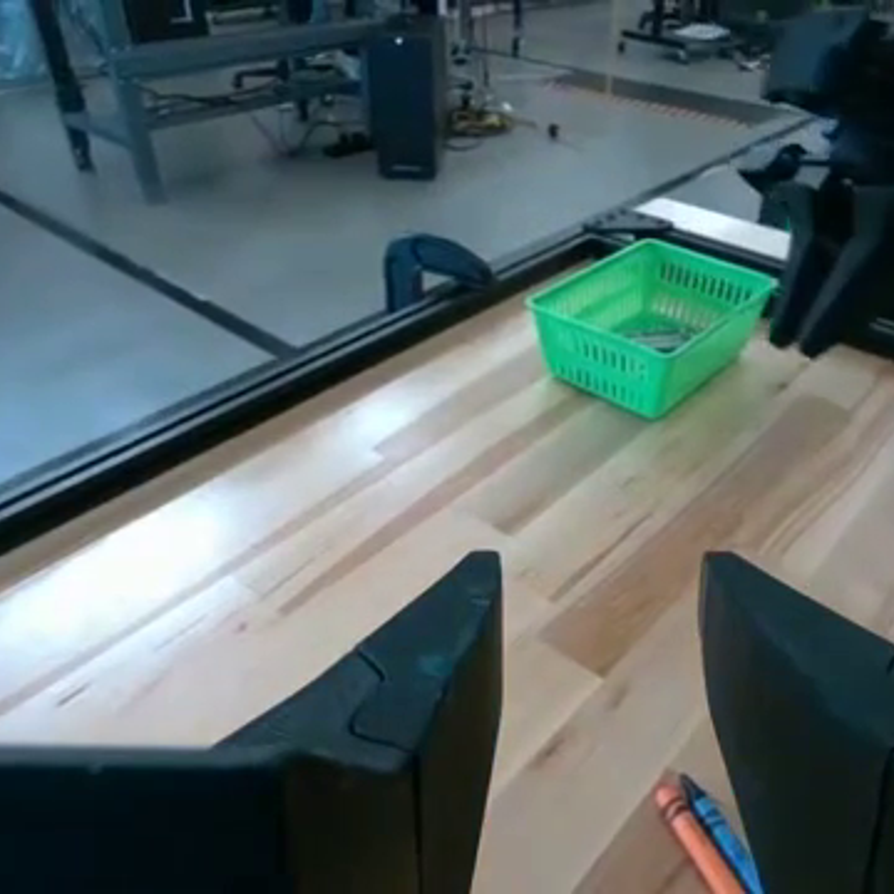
[request] Is the orange-red crayon seen at 706,857 closest to the right or left edge of the photo?
[reply] right
[request] Camera's-eye view: which sideways move, left or right, would risk hitting the orange-red crayon seen at 706,857?
[reply] right
[request] Would moving the gripper left in the camera's view bring it closer to the blue crayon seen at 706,808?
[reply] no
[request] Which half, top or bottom, does the blue crayon seen at 706,808 occupy after the frame is given a three-quarter turn anticlockwise?
[reply] bottom
